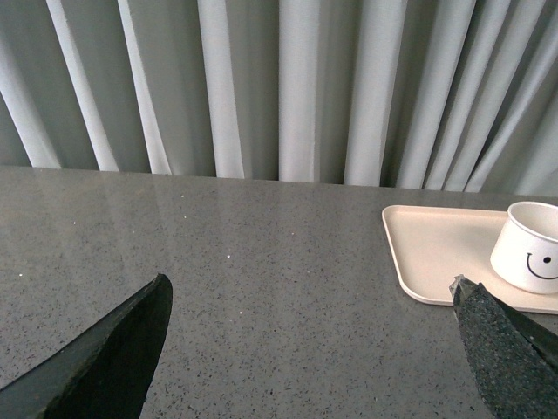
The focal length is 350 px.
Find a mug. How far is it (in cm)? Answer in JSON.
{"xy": [528, 248], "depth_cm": 39.4}
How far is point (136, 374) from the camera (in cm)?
8.1
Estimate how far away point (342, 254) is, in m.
0.50
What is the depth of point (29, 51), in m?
0.63
